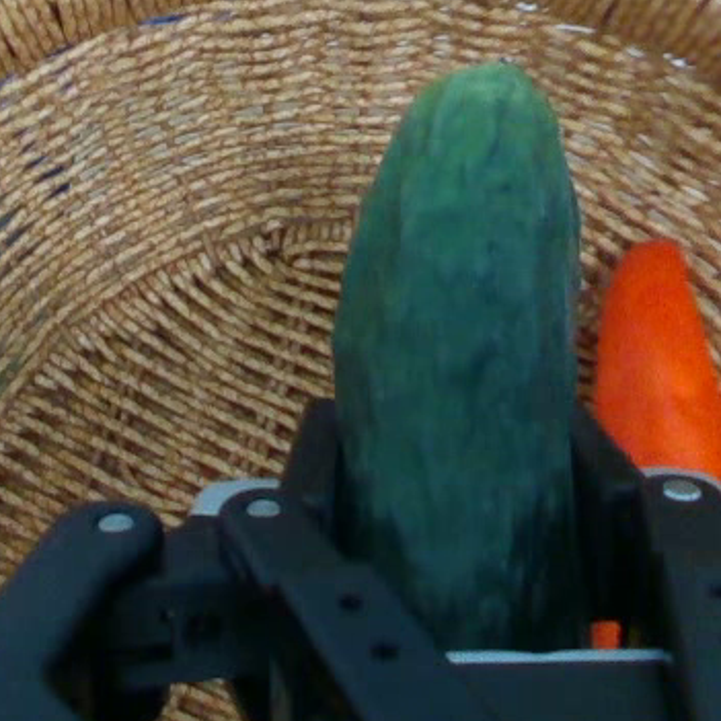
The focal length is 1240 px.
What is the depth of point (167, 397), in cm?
29.8
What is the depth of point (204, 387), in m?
0.298
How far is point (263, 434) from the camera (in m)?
0.293
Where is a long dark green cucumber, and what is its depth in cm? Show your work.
Pixel: (463, 385)
Edge pixels: (332, 359), (575, 354)
Apparent size = sqrt((575 - 332)**2 + (359 - 354)**2) = 243 px
Actual size ~ 3.2 cm
Depth = focal length * actual size / apparent size = 1240 * 3.2 / 243 = 16.3 cm
